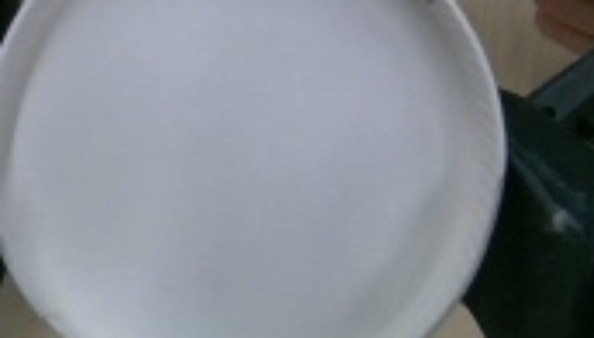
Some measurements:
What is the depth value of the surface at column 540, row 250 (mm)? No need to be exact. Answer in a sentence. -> It's 80 mm away.
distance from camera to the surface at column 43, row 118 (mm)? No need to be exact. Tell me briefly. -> About 78 mm from the camera.
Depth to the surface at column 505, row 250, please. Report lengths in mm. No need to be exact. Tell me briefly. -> About 86 mm.
